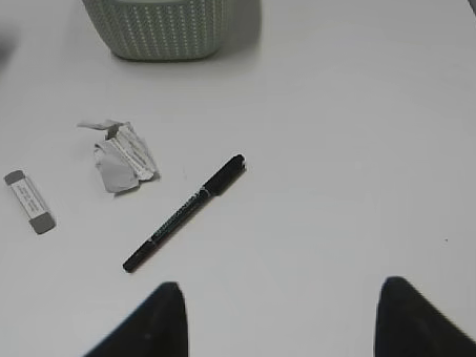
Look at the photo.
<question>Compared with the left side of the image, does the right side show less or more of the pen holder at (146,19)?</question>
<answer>less</answer>
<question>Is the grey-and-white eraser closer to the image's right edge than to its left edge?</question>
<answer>no</answer>
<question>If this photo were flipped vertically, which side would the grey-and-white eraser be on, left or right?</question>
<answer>left</answer>
